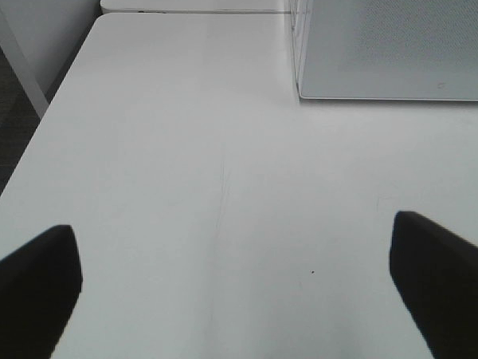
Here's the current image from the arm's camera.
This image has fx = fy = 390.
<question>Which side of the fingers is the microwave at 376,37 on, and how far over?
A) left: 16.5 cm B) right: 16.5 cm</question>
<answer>B)</answer>
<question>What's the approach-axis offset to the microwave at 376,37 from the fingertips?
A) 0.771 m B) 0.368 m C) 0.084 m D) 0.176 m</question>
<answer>B)</answer>
